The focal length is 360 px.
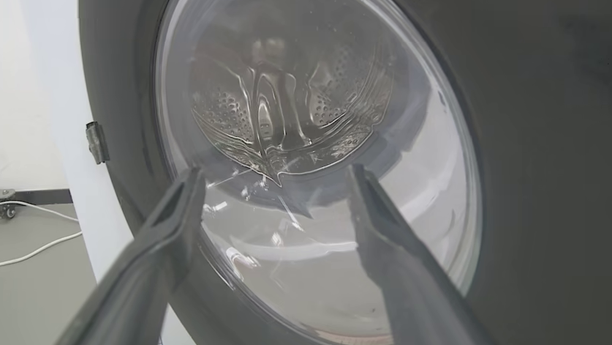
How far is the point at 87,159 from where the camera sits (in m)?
0.42

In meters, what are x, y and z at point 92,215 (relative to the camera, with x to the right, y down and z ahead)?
(-0.285, 0.058, 0.462)

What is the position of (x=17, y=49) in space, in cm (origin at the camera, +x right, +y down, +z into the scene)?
(-73.6, -31.3, 84.0)

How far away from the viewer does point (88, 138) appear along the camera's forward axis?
15.18 inches

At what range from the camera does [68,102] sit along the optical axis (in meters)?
0.39

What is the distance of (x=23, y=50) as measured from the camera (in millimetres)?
839

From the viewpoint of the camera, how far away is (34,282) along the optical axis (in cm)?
79.4

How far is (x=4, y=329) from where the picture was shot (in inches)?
26.96

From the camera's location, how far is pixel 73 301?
0.75m

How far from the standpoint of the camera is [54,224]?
98.2 centimetres

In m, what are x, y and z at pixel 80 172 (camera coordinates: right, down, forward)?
(-0.283, 0.000, 0.430)

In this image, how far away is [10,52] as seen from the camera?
33.13 inches
